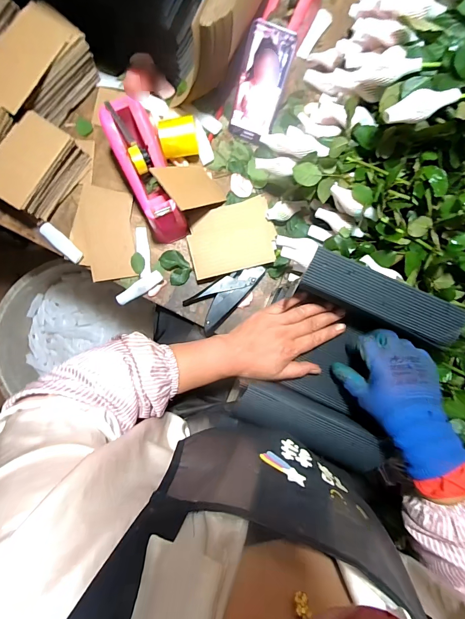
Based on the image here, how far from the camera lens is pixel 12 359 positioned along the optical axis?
1.065 metres

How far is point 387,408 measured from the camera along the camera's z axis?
0.377 meters

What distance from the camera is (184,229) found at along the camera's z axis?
55.3cm

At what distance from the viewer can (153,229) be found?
21.23 inches

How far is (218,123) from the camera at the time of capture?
576mm

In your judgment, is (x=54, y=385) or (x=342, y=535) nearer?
(x=342, y=535)

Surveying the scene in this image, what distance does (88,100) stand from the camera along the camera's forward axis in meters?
0.577

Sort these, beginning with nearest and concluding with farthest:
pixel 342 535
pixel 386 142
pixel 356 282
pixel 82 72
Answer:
pixel 342 535 < pixel 356 282 < pixel 386 142 < pixel 82 72

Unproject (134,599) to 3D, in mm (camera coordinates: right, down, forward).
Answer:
(-55, 165, 183)

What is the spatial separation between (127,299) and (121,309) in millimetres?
507

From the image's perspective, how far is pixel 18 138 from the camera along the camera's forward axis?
50.2 cm

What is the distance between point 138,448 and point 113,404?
0.201 feet

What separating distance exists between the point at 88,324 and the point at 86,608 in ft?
3.272

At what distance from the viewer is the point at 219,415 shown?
50.8 centimetres

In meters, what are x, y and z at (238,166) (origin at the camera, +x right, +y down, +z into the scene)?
(0.010, -0.259, 0.584)

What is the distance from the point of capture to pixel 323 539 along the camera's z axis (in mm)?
251

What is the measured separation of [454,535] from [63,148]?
2.377 feet

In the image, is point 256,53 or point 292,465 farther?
point 256,53

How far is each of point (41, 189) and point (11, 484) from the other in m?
0.455

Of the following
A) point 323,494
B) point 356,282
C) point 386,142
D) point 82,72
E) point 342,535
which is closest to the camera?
point 342,535

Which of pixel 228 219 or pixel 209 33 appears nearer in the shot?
pixel 209 33

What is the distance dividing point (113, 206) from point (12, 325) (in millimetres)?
712

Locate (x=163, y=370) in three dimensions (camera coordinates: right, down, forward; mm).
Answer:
(-85, 75, 398)
